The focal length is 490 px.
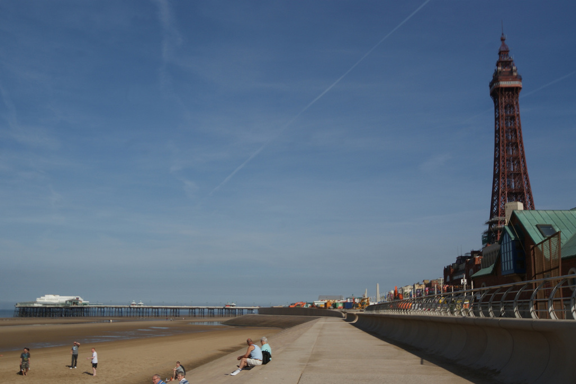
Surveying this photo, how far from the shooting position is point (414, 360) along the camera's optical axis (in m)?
15.6

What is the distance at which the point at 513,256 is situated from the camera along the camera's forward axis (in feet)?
114

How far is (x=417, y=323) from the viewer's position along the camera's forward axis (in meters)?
21.9

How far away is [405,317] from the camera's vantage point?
78.9 ft

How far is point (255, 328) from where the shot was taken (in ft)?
261

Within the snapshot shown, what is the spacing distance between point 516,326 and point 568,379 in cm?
196

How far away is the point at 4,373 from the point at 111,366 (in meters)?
5.13

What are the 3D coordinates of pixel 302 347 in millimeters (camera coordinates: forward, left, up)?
(21953, -669, -6964)

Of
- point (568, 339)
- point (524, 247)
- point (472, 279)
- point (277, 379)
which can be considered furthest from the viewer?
point (472, 279)

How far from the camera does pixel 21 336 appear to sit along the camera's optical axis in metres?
53.4

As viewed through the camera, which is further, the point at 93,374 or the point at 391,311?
the point at 391,311

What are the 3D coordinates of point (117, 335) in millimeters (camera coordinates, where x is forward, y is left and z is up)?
(56125, 19579, -16515)

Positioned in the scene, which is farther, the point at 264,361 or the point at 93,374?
the point at 93,374

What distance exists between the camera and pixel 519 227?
34.8 metres

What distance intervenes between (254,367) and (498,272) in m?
28.9

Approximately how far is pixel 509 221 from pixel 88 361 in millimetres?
30687

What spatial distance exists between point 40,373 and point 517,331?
22.8 meters

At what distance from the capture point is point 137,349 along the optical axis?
36.7 meters

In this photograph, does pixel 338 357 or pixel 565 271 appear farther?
pixel 565 271

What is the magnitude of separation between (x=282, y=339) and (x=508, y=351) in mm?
19243

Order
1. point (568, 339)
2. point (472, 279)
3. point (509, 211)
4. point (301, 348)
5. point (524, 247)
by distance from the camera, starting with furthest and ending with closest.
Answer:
1. point (509, 211)
2. point (472, 279)
3. point (524, 247)
4. point (301, 348)
5. point (568, 339)

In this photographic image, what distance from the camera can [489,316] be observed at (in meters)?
12.5

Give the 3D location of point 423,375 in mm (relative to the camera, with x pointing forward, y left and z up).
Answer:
(12453, -3442, -4681)
